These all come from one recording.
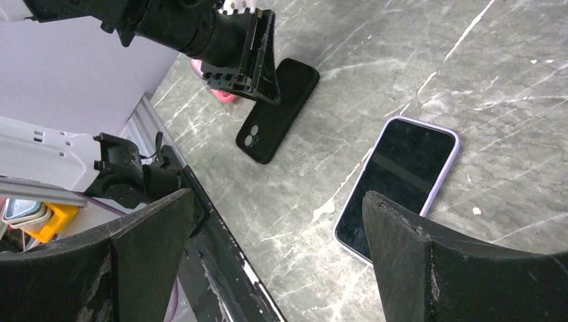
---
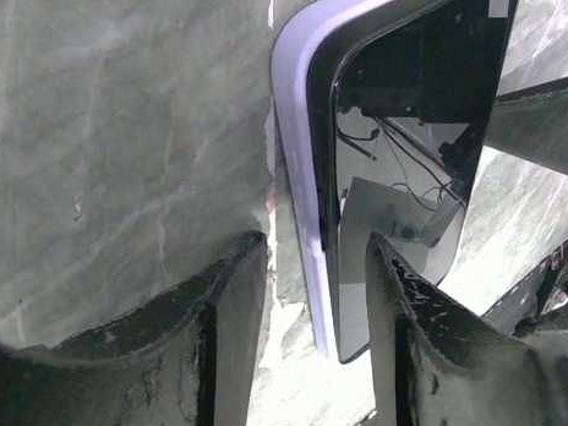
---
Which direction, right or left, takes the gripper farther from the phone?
Left.
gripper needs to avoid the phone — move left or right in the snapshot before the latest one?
Left.
